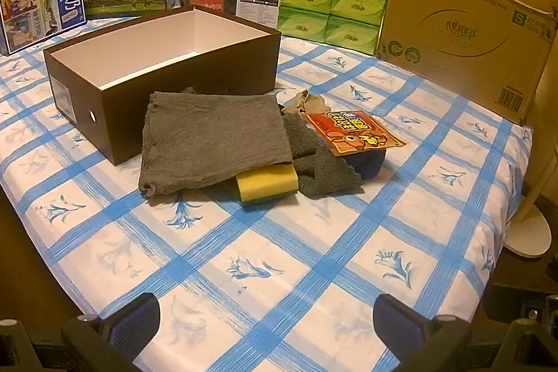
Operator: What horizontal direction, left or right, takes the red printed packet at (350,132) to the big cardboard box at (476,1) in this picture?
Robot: Right.
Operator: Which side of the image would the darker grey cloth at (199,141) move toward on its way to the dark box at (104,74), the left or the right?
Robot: Left.
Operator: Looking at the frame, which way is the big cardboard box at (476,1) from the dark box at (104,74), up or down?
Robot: Up.
